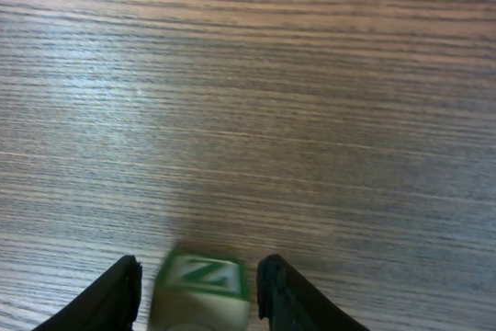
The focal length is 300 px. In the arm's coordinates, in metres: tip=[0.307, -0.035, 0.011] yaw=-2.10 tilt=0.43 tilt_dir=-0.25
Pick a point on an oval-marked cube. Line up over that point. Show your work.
Oval-marked cube: at (201, 294)
Going straight down, the gripper lands at: (201, 271)
Gap right in the picture ≈ 0.001 m
Gap up in the picture ≈ -0.004 m
Picture right, in the arm's axes = (cos(yaw), sin(yaw)) = (cos(-2.10), sin(-2.10)) = (-0.505, -0.863)
Picture up, in the arm's axes = (-sin(yaw), cos(yaw)) = (0.863, -0.505)
Move = gap right × picture right + gap up × picture up = 0.001 × (-0.505, -0.863) + (-0.004) × (0.863, -0.505) = (-0.004, 0.001) m
New position = tip + move = (0.307, -0.035) + (-0.004, 0.001) = (0.303, -0.034) m
Distance to move = √((-0.004)² + 0.001²) = 0.004 m
Lined up to begin with (within 0.02 m)? 0.004 < 0.02, so yes
